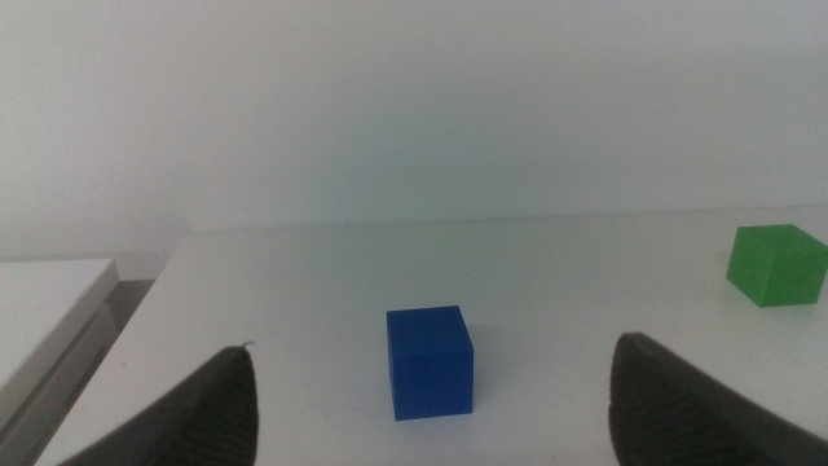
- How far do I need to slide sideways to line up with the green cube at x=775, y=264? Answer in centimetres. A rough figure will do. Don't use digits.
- Right: twenty-eight centimetres
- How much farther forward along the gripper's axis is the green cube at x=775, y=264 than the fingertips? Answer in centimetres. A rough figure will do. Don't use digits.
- Thirty-one centimetres
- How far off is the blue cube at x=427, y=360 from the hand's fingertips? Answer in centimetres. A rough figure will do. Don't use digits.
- Twenty-four centimetres
